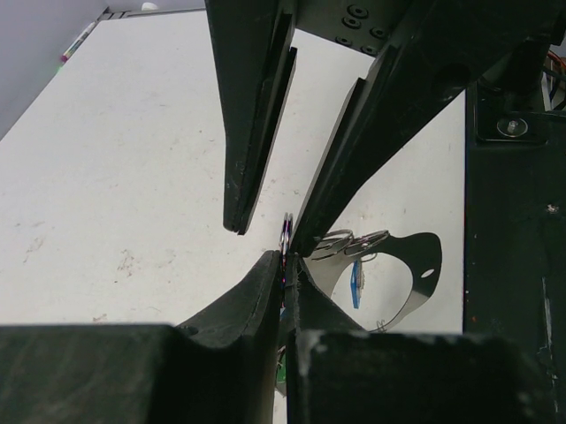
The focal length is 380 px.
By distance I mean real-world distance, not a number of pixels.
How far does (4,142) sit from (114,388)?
761 millimetres

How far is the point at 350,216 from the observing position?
400 mm

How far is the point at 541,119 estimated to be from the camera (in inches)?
15.84

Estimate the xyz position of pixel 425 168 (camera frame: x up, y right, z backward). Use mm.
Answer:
(48, 156, -411)

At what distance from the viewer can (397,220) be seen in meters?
0.384

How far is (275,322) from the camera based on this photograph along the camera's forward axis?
0.115m

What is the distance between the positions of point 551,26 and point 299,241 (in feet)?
1.207

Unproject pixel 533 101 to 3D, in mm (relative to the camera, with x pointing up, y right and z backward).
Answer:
(125, 283, -418)

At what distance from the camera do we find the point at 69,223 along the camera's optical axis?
494 millimetres

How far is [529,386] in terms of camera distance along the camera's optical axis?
0.097ft

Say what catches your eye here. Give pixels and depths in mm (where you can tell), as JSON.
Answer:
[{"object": "black base plate", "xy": [544, 265], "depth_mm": 321}, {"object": "blue tag", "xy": [355, 284]}, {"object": "small split ring", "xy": [286, 231]}]

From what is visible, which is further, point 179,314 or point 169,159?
point 169,159

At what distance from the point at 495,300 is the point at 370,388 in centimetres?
34.0

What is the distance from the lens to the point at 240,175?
0.117 metres

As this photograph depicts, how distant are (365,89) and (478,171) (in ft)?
1.111

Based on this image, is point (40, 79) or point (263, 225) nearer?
point (263, 225)

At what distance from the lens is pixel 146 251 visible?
0.438m

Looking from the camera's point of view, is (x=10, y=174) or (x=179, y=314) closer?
(x=179, y=314)
